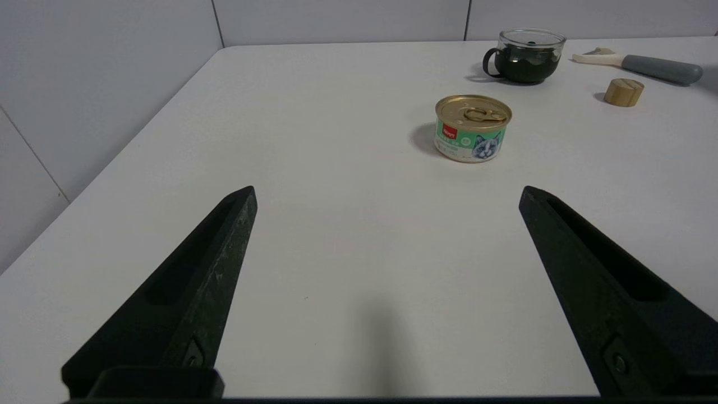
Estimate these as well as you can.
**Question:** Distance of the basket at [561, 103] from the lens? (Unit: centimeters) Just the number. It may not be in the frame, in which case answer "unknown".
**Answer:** unknown

**Question:** Which one's further back, the spot at [190, 248] or the spot at [386, 72]?
**Answer:** spot at [386, 72]

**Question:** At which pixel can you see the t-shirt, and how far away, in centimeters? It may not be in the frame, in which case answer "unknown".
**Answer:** unknown

**Question:** Where in the image do you see the bare white table, and how far from the camera (in centimeters)? It may not be in the frame, in which case answer "unknown".
**Answer:** [313, 169], 33.2 centimeters

**Question:** Farther one, the spot at [524, 172] or the spot at [498, 329]?
**Answer:** spot at [524, 172]

